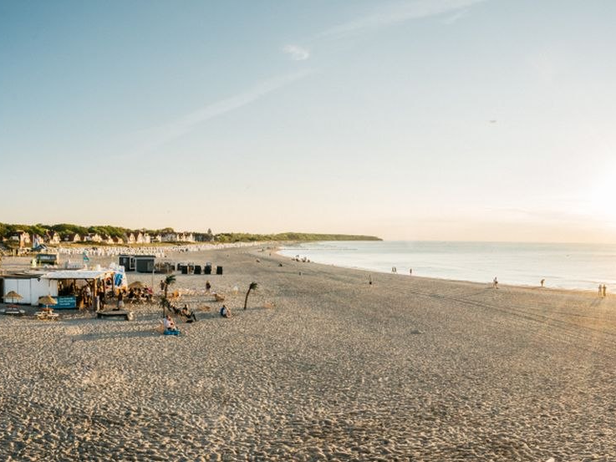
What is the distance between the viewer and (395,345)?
55.5 ft

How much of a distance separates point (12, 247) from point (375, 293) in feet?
208

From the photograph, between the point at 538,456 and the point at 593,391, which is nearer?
the point at 538,456

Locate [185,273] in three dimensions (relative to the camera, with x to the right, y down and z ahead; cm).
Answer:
(-1131, 400, 4526)

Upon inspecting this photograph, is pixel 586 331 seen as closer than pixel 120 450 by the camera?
No

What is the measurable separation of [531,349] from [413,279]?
30.5 metres

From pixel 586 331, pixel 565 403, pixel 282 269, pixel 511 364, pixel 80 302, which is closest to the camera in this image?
pixel 565 403

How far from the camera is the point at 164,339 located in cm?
1761

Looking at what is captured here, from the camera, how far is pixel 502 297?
3146cm

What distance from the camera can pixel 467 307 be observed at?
26970mm

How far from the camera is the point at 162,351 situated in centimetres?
1583

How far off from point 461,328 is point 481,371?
680 cm

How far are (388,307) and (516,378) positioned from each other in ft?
45.4

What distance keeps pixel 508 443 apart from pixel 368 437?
2679 millimetres

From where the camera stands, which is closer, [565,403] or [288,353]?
[565,403]

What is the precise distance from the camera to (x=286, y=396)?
11.5m

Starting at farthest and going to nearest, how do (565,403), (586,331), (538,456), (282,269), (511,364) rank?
(282,269) > (586,331) > (511,364) > (565,403) > (538,456)

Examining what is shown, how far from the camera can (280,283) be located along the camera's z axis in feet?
127

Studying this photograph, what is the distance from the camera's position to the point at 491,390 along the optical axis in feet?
38.7

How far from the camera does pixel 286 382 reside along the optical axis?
41.3 feet

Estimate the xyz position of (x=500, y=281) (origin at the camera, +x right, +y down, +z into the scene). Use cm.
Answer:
(2099, 551, 5033)

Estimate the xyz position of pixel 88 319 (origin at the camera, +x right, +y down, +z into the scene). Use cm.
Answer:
(-941, 383, 2132)

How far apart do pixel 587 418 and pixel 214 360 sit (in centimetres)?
1015
